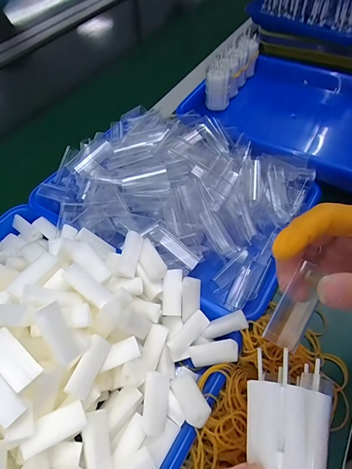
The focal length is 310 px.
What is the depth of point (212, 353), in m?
0.29
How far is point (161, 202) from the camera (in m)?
0.37
